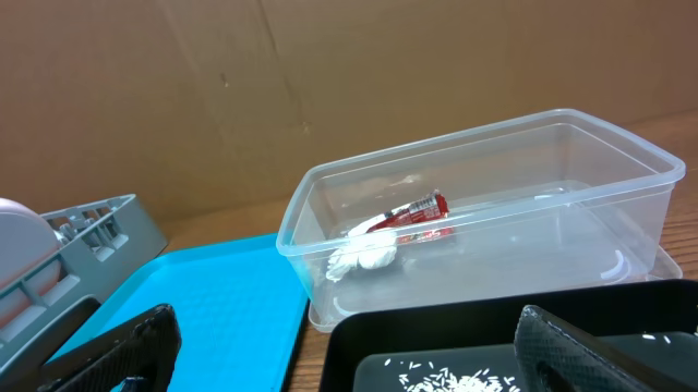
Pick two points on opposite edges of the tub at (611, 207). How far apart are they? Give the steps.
Physical size ≈ 29.4 cm
Opposite edges: (277, 247), (675, 183)
Size in pixels = sqrt((675 - 277)^2 + (247 - 183)^2) = 403 px
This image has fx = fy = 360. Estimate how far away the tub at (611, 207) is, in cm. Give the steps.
Distance = focal length * physical size / size in pixels = 360 * 29.4 / 403 = 26.3 cm
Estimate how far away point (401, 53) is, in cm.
53.4
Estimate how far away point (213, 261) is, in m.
0.52
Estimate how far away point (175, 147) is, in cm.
64.7
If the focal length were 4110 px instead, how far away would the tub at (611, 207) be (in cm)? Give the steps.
Distance = focal length * physical size / size in pixels = 4110 * 29.4 / 403 = 299.8 cm
